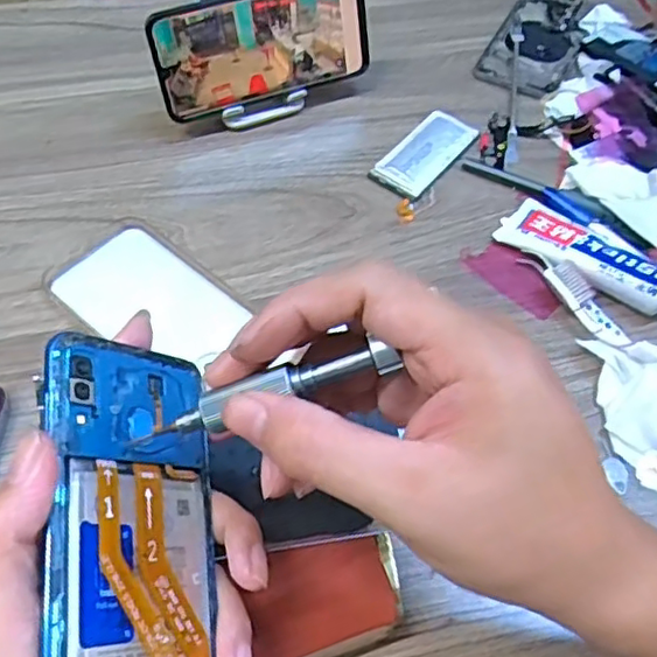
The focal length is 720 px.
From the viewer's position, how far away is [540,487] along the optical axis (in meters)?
0.210

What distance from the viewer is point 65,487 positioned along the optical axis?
24.2 centimetres

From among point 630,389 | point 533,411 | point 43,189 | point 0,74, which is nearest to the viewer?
point 533,411

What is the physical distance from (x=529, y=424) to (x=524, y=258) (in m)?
0.285

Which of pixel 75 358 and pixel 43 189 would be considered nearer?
pixel 75 358

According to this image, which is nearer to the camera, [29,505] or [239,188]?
[29,505]

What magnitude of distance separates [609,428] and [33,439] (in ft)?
1.019

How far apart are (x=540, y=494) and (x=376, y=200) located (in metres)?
0.333

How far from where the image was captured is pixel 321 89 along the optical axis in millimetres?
565

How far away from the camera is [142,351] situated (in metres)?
0.289

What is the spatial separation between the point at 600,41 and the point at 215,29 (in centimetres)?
31.9

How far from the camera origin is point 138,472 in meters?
0.268

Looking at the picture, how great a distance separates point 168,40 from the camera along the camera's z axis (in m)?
0.490

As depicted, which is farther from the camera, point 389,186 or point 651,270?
point 389,186

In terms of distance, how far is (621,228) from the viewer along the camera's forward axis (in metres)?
0.486

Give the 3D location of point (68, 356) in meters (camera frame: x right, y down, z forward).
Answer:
(-0.094, 0.010, 0.259)

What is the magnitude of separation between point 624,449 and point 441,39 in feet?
1.238

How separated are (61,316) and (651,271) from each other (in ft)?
1.207

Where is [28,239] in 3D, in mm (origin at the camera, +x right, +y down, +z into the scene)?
(-200, -59, 479)

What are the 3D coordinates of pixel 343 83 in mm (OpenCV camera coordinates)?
(12, -197, 578)

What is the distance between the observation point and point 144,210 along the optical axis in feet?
1.633

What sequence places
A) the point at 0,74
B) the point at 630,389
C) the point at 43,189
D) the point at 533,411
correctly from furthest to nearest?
the point at 0,74 → the point at 43,189 → the point at 630,389 → the point at 533,411

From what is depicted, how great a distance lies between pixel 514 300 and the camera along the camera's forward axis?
0.465m
